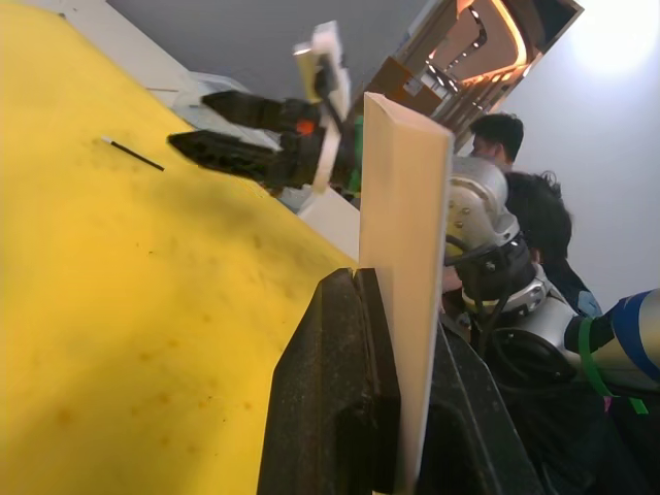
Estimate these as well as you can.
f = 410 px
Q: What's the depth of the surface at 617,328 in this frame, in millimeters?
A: Depth: 285 mm.
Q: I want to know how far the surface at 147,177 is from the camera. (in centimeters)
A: The surface at 147,177 sits about 32.4 cm away.
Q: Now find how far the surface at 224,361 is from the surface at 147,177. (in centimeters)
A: About 17.3 cm apart.
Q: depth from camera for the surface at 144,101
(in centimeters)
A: Roughly 42.8 cm.
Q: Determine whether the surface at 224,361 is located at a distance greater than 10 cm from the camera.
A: yes
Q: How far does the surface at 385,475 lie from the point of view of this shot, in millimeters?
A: Maybe 61 mm.
